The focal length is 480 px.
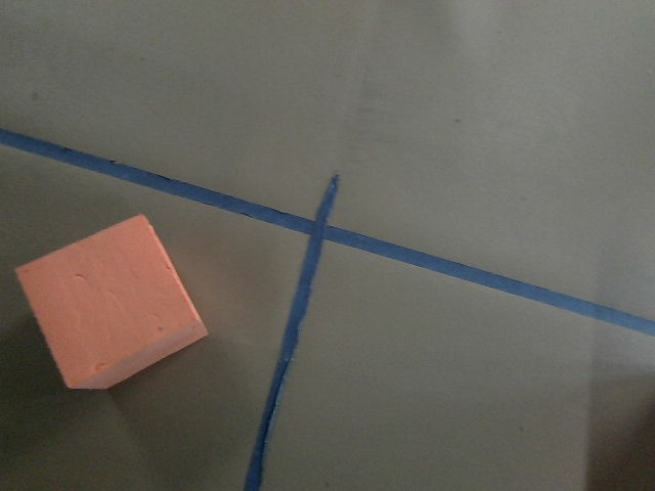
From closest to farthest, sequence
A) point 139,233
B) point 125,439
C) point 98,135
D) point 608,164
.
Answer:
point 139,233, point 125,439, point 98,135, point 608,164

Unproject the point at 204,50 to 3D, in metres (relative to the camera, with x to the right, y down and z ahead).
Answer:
(-0.085, -0.136, 0.327)

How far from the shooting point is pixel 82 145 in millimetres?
295

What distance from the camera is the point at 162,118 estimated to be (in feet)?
1.01

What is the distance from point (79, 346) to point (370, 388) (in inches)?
6.25

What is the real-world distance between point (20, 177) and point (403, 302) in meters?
0.24

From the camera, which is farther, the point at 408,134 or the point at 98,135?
the point at 408,134

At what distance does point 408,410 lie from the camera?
28.2cm

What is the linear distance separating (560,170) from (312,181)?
0.18 meters

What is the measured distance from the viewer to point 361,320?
29.3cm

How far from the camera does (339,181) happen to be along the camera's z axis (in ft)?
1.04

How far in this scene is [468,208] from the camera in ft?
1.07

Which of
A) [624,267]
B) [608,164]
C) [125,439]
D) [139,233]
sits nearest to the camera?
[139,233]

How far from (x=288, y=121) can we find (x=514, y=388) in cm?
22.6

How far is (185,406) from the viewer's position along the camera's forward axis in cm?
26.3

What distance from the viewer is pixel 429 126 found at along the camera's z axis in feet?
1.12

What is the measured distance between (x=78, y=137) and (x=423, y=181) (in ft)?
0.74

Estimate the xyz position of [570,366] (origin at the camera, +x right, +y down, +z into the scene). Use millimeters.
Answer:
(155, 76, 304)

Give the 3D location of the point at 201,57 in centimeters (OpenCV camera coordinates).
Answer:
(-8.7, -13.0, 32.5)

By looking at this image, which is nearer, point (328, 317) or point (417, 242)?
point (328, 317)

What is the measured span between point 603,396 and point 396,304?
14.4cm

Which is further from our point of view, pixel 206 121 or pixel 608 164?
pixel 608 164

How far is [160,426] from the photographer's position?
25.9cm
